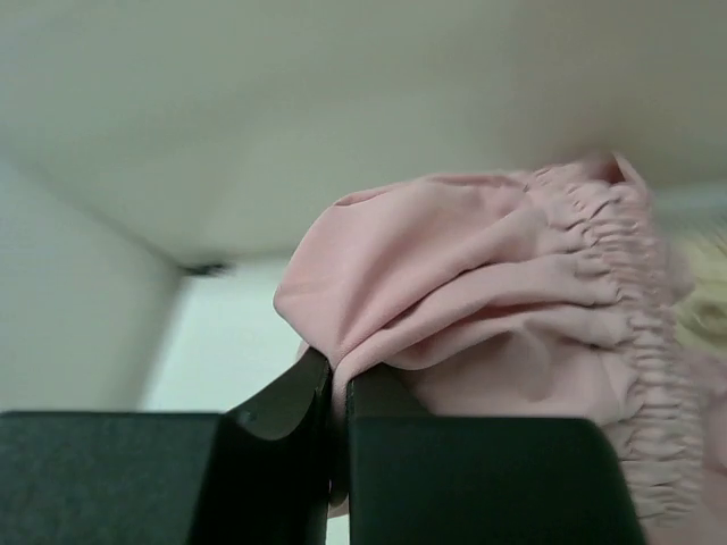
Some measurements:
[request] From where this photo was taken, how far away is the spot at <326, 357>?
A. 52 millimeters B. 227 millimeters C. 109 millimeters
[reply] C
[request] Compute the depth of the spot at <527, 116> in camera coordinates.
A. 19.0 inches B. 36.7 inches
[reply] A
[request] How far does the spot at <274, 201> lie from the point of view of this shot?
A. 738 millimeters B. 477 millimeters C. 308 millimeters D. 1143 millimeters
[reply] A
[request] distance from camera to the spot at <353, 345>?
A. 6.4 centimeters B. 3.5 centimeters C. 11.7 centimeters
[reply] C
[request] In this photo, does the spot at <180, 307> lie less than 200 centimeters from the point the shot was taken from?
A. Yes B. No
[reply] A
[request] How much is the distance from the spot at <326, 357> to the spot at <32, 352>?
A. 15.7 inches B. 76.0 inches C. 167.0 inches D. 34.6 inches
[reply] D
